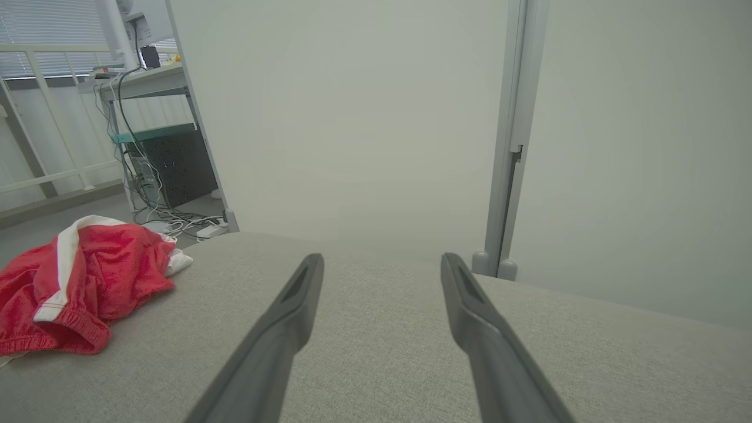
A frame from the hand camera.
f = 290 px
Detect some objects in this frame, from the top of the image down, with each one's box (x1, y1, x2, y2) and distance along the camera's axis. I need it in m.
1. white partition panel: [170, 0, 508, 263], 0.740 m
2. white partition panel: [510, 0, 752, 328], 0.505 m
3. white desk: [79, 62, 199, 212], 1.136 m
4. black computer tower: [126, 130, 218, 207], 1.920 m
5. red cloth garment: [0, 216, 182, 356], 0.291 m
6. white power strip: [196, 224, 229, 239], 1.533 m

